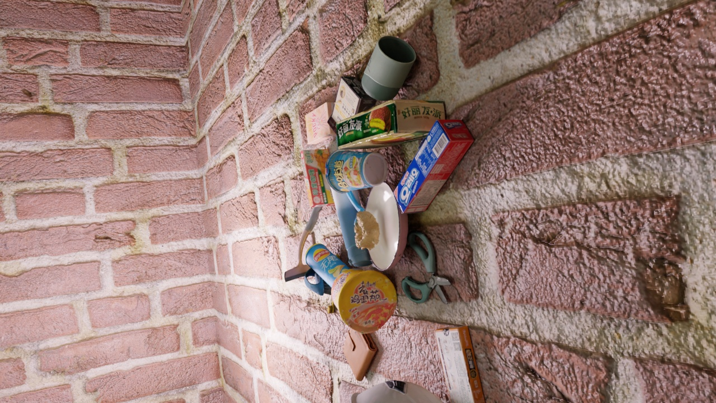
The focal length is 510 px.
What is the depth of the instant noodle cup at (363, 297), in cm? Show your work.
Edge pixels: (331, 299), (397, 299)
Actual span across the line of sight ~ 15.0 cm
Apparent span = 397 - 331 = 66 px
Distance = focal length * actual span / apparent span = 510 * 15.0 / 66 = 115.9 cm
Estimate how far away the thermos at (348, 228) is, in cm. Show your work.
Edge pixels: (341, 192), (361, 267)
Actual span across the line of sight ~ 18.7 cm
Apparent span = sqrt((361 - 341)**2 + (267 - 192)**2) = 78 px
Distance = focal length * actual span / apparent span = 510 * 18.7 / 78 = 122.3 cm
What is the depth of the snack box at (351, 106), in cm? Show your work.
Edge pixels: (331, 127), (375, 100)
Actual span across the line of sight ~ 12.4 cm
Apparent span = sqrt((375 - 331)**2 + (127 - 100)**2) = 52 px
Distance = focal length * actual span / apparent span = 510 * 12.4 / 52 = 121.6 cm
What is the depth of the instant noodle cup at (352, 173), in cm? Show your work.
Edge pixels: (325, 170), (387, 170)
Actual span across the line of sight ~ 13.3 cm
Apparent span = 387 - 325 = 62 px
Distance = focal length * actual span / apparent span = 510 * 13.3 / 62 = 109.4 cm
